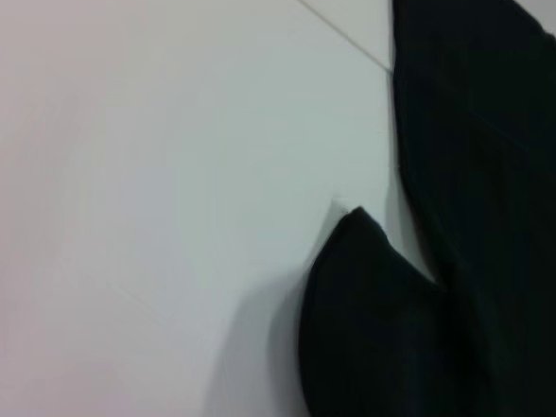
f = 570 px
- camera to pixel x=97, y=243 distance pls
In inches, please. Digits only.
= 7.6
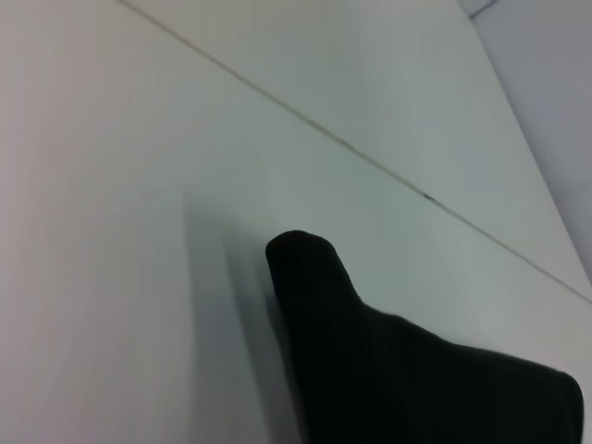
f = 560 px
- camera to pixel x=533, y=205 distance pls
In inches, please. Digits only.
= 27.7
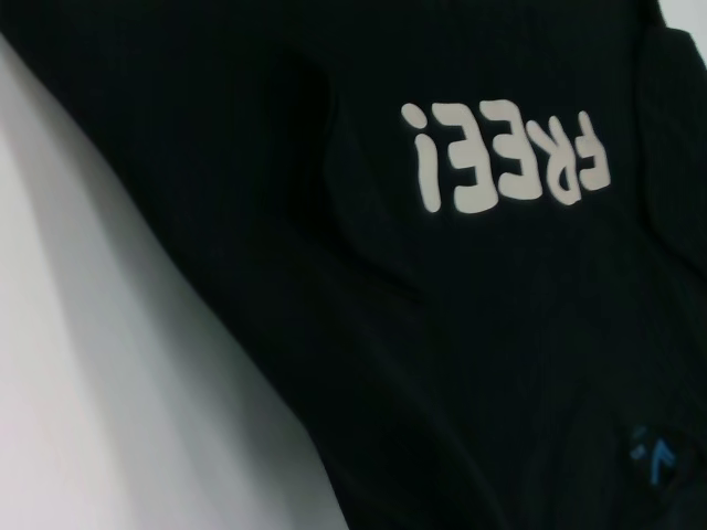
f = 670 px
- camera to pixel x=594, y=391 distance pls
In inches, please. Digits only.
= 12.4
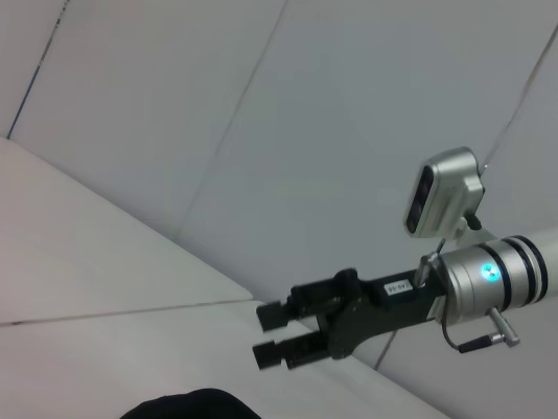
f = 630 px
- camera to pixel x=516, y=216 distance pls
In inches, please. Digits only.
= 30.9
